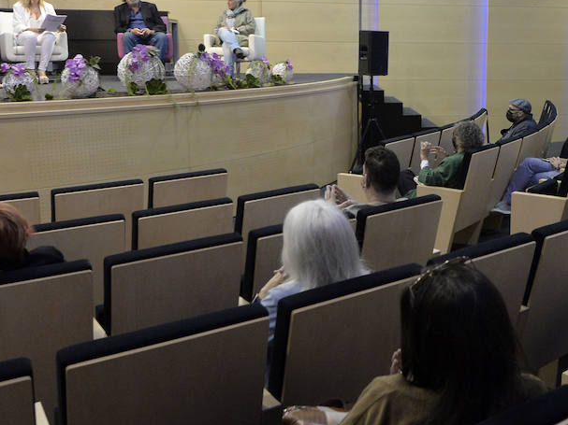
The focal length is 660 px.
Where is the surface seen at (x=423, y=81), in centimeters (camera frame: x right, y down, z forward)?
(212, -199, 963)

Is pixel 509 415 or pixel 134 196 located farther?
pixel 134 196

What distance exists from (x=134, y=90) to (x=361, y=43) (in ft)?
11.1

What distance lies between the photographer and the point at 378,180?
3.15m

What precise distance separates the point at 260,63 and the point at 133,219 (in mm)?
3700

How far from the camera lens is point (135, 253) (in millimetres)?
2148

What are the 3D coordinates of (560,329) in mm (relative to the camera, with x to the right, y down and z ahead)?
(1067, 452, 2463)

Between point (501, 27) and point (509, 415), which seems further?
point (501, 27)

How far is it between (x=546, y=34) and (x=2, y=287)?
9.66 meters

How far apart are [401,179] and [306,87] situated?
116 inches

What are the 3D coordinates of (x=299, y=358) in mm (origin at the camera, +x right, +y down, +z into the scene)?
(51, 367, 1749)

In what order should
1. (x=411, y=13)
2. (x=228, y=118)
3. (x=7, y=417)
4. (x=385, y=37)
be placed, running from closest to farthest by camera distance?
(x=7, y=417), (x=228, y=118), (x=385, y=37), (x=411, y=13)

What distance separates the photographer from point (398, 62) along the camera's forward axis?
953 centimetres

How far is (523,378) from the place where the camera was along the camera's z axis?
1262 mm

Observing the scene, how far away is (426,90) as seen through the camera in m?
9.67

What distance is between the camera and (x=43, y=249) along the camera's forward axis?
7.72 feet

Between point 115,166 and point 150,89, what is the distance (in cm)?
69

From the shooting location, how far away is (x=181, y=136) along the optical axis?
18.1 ft

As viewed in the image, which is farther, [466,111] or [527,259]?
[466,111]

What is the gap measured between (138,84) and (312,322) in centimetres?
412

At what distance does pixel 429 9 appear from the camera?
9.41 metres

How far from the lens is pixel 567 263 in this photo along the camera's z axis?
231cm

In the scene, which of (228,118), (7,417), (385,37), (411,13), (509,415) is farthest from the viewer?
(411,13)
